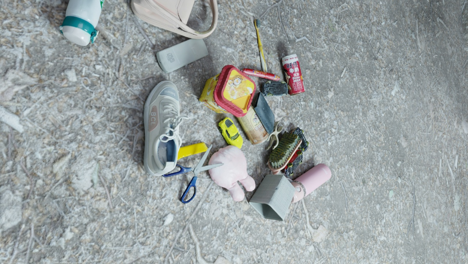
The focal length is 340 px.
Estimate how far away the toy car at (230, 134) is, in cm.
97.5
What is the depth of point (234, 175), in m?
0.93
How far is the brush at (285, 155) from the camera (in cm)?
108.3
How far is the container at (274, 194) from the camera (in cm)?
102.9
